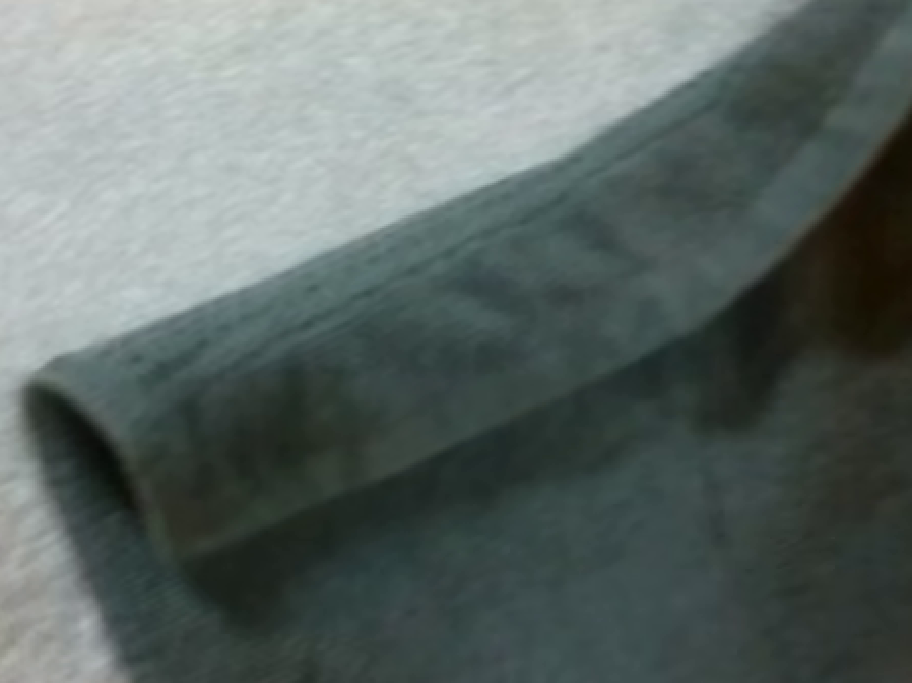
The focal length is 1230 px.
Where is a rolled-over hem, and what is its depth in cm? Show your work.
Location: (472, 330)
Opposite edges: (508, 180), (601, 374)
Apparent size = sqrt((601 - 508)^2 + (374 - 180)^2) = 215 px
Real size: about 5.9 cm
Distance from the camera = focal length * real size / apparent size = 1230 * 5.9 / 215 = 33.8 cm
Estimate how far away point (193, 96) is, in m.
0.321
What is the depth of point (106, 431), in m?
0.297
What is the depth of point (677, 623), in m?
0.319
